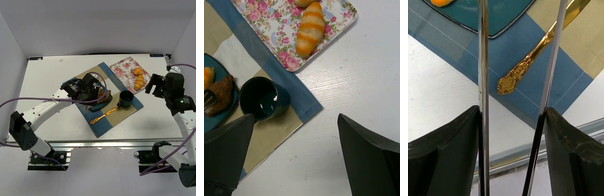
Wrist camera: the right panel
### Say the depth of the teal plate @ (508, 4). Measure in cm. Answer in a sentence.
The camera is 25.9 cm from the teal plate @ (508, 4).

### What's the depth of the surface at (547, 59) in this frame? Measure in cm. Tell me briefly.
30.7 cm or so.

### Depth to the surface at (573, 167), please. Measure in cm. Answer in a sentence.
That's 6.6 cm.

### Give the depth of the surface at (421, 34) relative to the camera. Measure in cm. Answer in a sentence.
The camera is 27.8 cm from the surface at (421, 34).

